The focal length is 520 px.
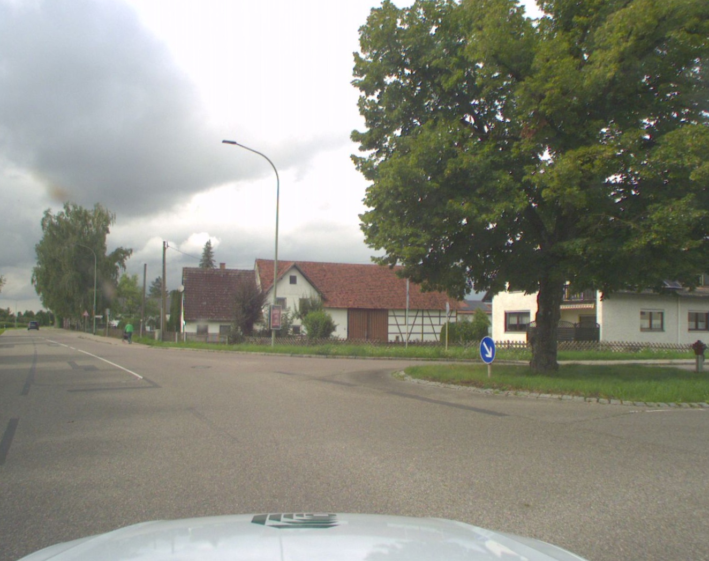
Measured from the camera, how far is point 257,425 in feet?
23.9

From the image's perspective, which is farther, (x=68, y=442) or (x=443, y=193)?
(x=443, y=193)

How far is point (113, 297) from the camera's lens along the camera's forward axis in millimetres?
74886

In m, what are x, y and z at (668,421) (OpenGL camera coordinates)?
(4.42, -2.03, -8.03)

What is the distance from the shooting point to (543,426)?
7613mm

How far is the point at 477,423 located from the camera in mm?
7678

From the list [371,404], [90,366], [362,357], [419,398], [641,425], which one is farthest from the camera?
[362,357]

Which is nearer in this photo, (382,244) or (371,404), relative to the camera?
(371,404)

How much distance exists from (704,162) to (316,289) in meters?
41.7

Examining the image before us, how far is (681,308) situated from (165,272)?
1426 inches

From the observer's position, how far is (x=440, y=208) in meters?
12.0

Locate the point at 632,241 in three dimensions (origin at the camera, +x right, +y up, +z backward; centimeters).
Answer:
(560, 74, -1167)

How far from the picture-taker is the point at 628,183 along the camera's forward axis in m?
13.7

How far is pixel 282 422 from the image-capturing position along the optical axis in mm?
7498

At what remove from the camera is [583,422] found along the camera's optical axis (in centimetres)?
795

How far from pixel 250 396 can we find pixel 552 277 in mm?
7609

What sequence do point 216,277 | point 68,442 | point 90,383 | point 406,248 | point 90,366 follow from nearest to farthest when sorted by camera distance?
point 68,442 < point 90,383 < point 406,248 < point 90,366 < point 216,277

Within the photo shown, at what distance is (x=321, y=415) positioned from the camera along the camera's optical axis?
8130 mm

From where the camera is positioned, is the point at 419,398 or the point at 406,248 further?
the point at 406,248

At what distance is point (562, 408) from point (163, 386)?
8.37 meters

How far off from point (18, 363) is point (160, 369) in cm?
762

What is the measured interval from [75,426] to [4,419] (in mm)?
1503

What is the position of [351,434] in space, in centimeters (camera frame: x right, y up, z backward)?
(-8, -200, -678)
